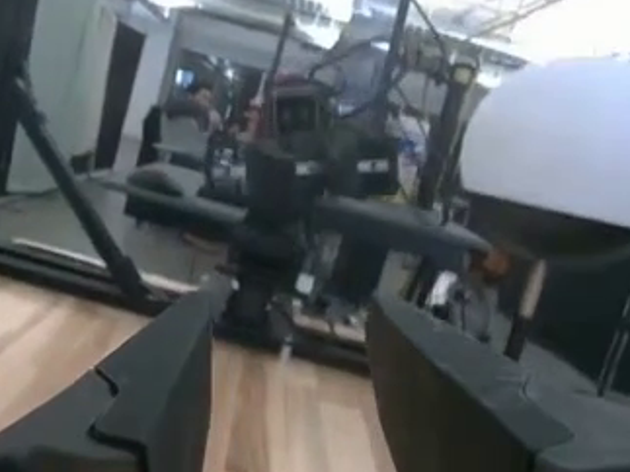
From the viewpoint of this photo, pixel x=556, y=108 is 59.2 cm away.
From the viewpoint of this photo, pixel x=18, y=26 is 68.1 cm away.
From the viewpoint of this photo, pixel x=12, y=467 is 3.4 cm away.
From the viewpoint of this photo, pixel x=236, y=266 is 78.2 cm away.
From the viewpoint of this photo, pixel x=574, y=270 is 62.6 cm away.
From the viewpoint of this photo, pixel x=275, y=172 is 60.5 cm away.
